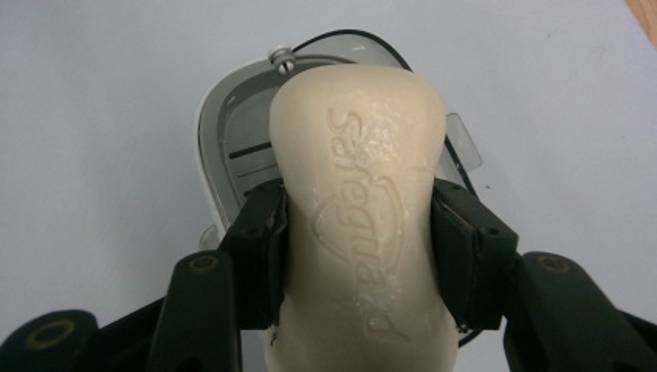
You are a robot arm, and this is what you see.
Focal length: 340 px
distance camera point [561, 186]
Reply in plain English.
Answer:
Roughly 7.0 inches.
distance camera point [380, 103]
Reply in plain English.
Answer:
Roughly 2.9 inches.
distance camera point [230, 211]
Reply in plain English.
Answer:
Roughly 4.1 inches.
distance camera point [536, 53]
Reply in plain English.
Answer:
Roughly 7.5 inches.
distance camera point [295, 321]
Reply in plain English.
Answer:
Roughly 2.9 inches.
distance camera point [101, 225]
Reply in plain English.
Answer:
Roughly 6.4 inches.
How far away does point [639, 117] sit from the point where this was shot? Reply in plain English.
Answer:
Approximately 7.4 inches.
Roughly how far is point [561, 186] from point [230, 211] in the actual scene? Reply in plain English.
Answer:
6.7 inches
